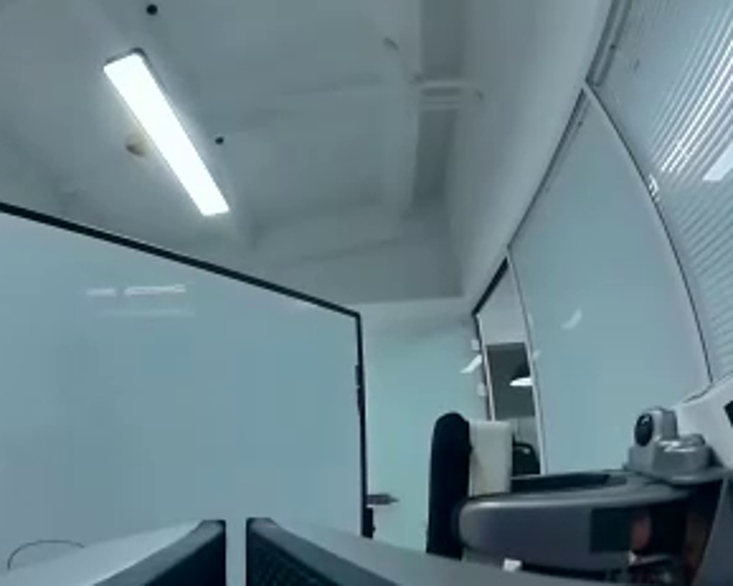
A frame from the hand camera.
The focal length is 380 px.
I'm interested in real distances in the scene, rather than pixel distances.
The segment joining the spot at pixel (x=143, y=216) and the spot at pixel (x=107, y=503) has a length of 289 centimeters.
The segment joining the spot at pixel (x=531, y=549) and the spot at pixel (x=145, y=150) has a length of 239 centimeters.
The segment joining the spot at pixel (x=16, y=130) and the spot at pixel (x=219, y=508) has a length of 265 centimeters.
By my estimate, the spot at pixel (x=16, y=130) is 170 centimeters from the camera.
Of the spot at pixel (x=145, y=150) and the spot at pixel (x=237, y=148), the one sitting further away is the spot at pixel (x=237, y=148).
